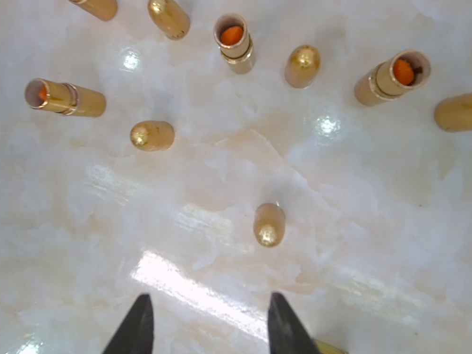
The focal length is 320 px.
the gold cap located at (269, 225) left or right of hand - Right
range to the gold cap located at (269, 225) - 16.9 centimetres
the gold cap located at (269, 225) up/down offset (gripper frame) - 2.7 centimetres down
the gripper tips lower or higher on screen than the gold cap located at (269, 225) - Lower
